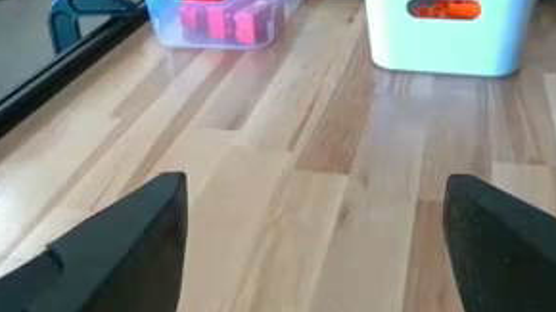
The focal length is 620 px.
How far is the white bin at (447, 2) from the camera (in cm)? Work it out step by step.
Actual size ≈ 12.9 cm
Edges: (367, 2), (533, 2)
Apparent size = 533 − 367 = 166 px
Distance from the camera = focal length × actual size ÷ apparent size = 620 × 12.9 ÷ 166 = 48.2 cm
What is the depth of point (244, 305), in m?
0.301
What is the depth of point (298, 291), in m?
0.306
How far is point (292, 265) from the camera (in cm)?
32.3
